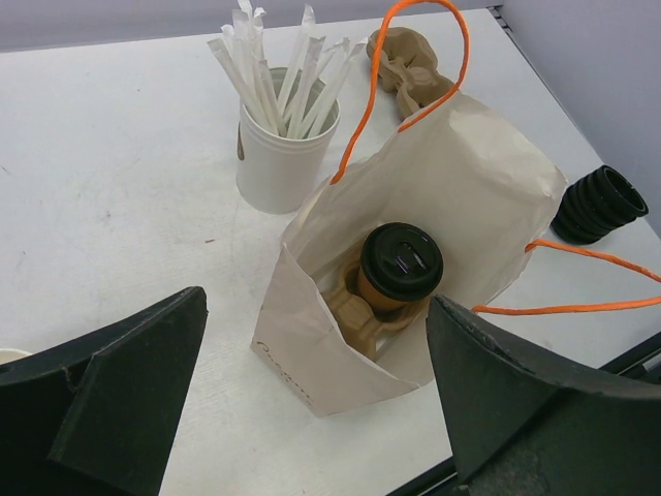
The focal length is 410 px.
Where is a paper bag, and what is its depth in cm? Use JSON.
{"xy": [460, 176], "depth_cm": 36.9}
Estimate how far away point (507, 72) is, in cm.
78.3
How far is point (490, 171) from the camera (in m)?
0.340
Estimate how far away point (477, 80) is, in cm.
75.3
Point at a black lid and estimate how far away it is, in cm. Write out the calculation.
Pixel: (400, 258)
Edge pixels: (364, 243), (439, 281)
Apparent span = √((439 - 364)² + (281 - 243)²) = 84 px
Real span ≈ 8.6 cm
Distance from the camera = focal length × real span / apparent span = 410 × 8.6 / 84 = 42.0 cm
